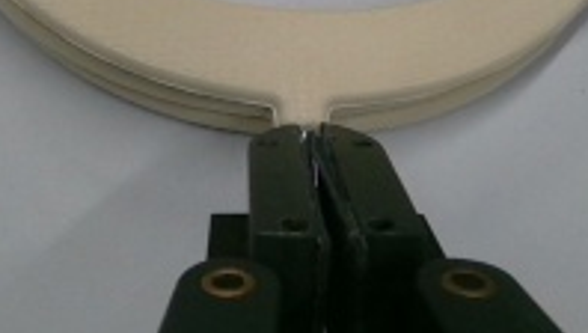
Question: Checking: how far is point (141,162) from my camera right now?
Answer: Around 11.8 cm.

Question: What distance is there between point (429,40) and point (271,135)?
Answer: 4.4 cm

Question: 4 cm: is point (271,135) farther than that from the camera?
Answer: Yes

